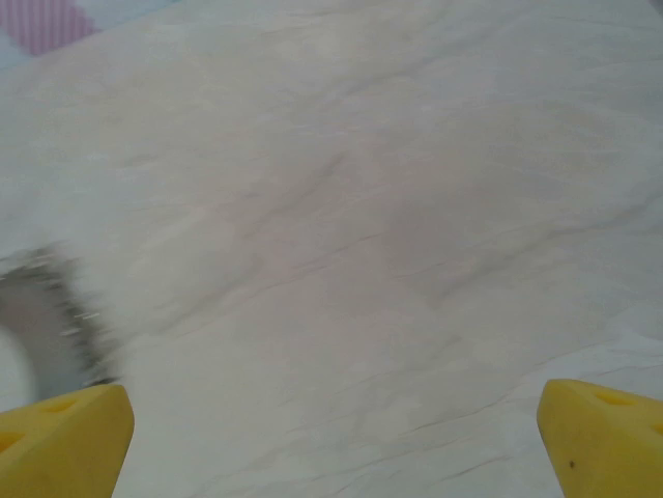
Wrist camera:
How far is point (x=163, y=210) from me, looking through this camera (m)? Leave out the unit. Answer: 0.317
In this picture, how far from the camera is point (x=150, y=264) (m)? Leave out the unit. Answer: 0.301
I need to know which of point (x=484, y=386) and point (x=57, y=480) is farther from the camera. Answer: point (x=484, y=386)
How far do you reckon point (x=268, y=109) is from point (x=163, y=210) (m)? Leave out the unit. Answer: 0.116
